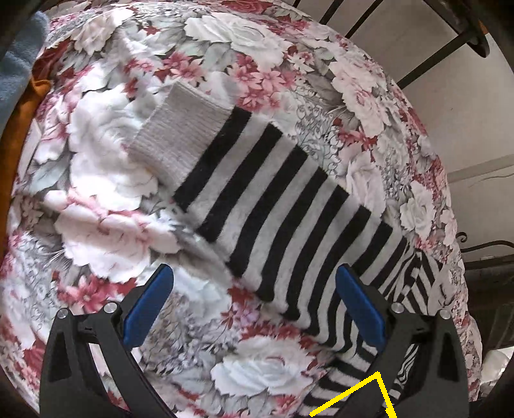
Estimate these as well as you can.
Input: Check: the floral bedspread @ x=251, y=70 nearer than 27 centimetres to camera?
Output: yes
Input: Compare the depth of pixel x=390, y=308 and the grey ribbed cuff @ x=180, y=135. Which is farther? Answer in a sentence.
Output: From the camera's viewpoint, the farther of pixel x=390, y=308 and the grey ribbed cuff @ x=180, y=135 is the grey ribbed cuff @ x=180, y=135.
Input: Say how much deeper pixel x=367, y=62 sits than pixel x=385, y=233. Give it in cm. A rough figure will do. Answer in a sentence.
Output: In this image, pixel x=367, y=62 is behind pixel x=385, y=233 by roughly 5 centimetres.
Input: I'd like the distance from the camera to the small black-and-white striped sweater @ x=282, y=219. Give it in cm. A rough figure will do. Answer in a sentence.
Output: In this image, the depth of the small black-and-white striped sweater @ x=282, y=219 is roughly 12 centimetres.
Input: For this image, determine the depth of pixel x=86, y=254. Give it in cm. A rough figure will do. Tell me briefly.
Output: The distance from the camera to pixel x=86, y=254 is 9 centimetres.
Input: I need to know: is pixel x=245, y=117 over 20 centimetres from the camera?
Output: no
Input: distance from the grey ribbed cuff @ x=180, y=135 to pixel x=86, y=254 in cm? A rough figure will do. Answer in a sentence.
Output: The distance separating the grey ribbed cuff @ x=180, y=135 and pixel x=86, y=254 is roughly 9 centimetres.
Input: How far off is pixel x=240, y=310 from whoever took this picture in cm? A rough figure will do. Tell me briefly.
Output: The scene depth at pixel x=240, y=310 is 12 centimetres.
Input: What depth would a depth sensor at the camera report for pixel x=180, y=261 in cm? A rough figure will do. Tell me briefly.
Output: Looking through the camera, pixel x=180, y=261 is about 11 centimetres away.
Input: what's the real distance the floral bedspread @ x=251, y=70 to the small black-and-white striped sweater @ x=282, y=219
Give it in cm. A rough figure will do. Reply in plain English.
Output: Straight-line distance, the floral bedspread @ x=251, y=70 to the small black-and-white striped sweater @ x=282, y=219: 10 centimetres.
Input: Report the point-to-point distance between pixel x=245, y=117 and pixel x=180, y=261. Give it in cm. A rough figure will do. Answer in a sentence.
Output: The segment joining pixel x=245, y=117 and pixel x=180, y=261 has a length of 10 centimetres.
